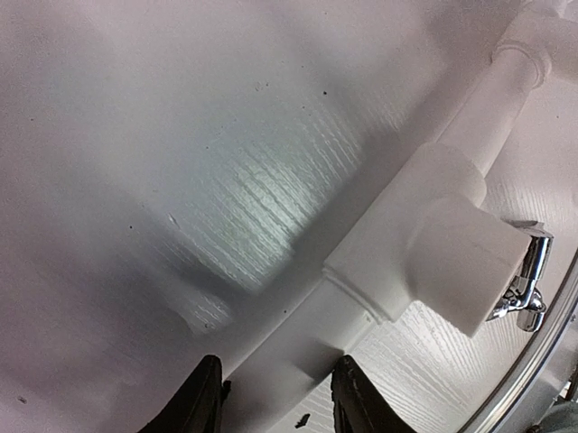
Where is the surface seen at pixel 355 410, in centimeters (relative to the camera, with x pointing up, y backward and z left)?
(-5.1, -6.5, -1.9)

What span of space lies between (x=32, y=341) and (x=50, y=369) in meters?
0.01

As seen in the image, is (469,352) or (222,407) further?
(469,352)

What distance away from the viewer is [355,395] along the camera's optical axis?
0.07m

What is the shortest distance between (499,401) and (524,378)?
5.0 centimetres

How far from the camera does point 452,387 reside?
7.24 inches

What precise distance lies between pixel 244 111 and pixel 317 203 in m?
0.04

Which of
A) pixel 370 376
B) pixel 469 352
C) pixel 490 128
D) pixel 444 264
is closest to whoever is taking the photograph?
pixel 444 264

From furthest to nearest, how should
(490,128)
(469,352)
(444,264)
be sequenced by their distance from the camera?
(469,352) → (490,128) → (444,264)

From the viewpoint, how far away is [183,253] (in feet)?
0.32

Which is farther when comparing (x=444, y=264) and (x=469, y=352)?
(x=469, y=352)

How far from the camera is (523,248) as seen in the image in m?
0.07

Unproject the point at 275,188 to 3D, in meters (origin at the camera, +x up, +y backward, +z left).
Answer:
(0.008, -0.103, 0.002)

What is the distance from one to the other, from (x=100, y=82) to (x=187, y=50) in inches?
1.12

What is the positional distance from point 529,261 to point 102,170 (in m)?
0.23

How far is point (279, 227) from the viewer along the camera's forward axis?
0.11 meters

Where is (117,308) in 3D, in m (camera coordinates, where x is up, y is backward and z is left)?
(-0.033, -0.091, 0.056)

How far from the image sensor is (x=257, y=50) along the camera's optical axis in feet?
0.30

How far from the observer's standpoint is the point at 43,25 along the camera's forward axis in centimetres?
6.4

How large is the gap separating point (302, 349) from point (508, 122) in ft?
0.40

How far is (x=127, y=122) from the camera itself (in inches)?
3.23

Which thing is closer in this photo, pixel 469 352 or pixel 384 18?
pixel 384 18

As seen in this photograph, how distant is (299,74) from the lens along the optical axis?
0.321ft
